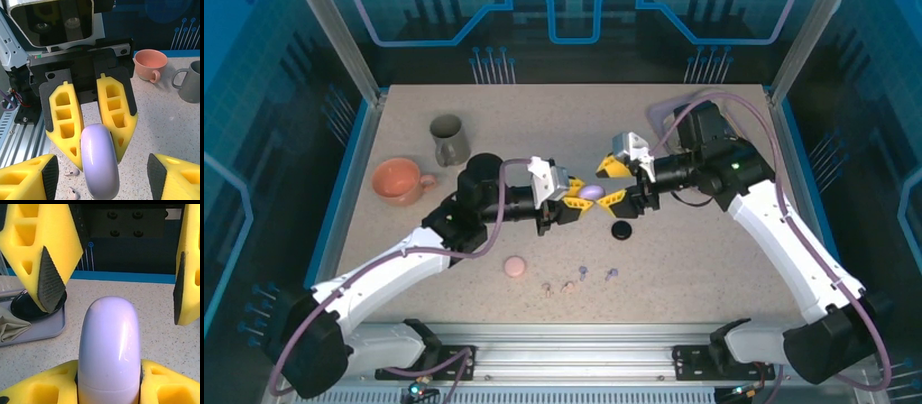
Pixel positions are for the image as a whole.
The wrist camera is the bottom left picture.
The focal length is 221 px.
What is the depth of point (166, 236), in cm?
64.7
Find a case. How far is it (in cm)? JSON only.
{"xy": [108, 361], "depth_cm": 6.2}
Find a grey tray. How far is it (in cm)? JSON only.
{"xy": [42, 331], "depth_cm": 51.9}
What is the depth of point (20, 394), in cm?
6.2
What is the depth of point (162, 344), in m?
0.47
